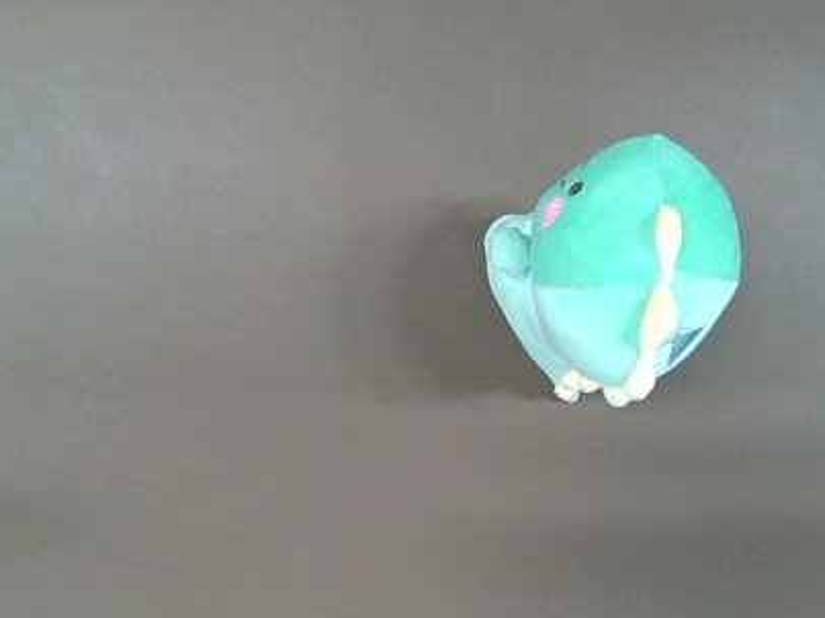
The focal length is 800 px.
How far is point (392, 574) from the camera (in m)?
0.59
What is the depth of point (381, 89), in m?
0.55
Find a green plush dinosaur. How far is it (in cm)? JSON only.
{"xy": [613, 279], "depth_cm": 38.5}
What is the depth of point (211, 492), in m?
0.59
